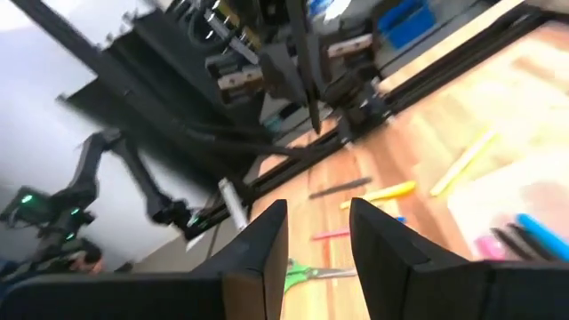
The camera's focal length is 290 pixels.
1. Tell me how the hand must move, in its own frame, to be at the blue pen @ [552, 241]. Measure in cm. A rough figure will do. Tell me briefly.
Roughly 24 cm right, 12 cm down and 14 cm forward.
2. How far must I push the gripper forward so the fingertips line up with the scissors @ [300, 274], in cm? A rough figure will do. Tell me briefly.
28 cm or so.
3. Teleop check: in the wrist view, should I jog up or down to line up with the scissors @ [300, 274], and how far, in cm? A rough figure will do. Tell me briefly.
The scissors @ [300, 274] is 29 cm down.
